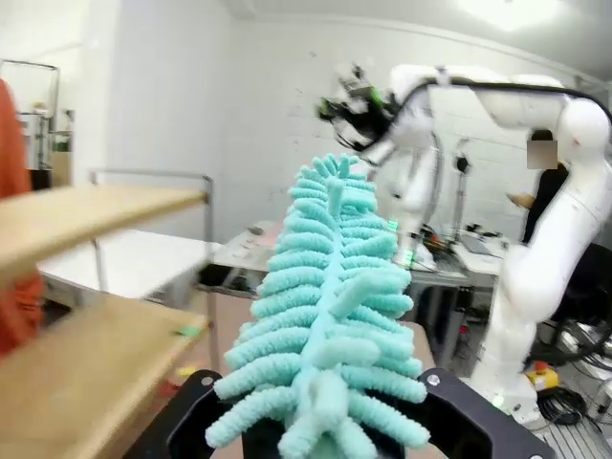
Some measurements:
| lens-to-shelf boards @ (x=76, y=382) distance | 29 centimeters |
| the point at (x=536, y=398) depth | 62 centimeters |
| depth to the point at (x=122, y=117) | 171 centimeters |
| the point at (x=90, y=35) distance from viewpoint | 144 centimeters |
| estimated depth of the point at (x=157, y=68) | 195 centimeters |
| nearer the camera, the point at (x=148, y=171) or the point at (x=460, y=47) | The point at (x=148, y=171) |
| d(the point at (x=305, y=37), the shelf boards @ (x=76, y=382)) | 347 centimeters |
| the point at (x=305, y=37) depth estimate | 305 centimeters |
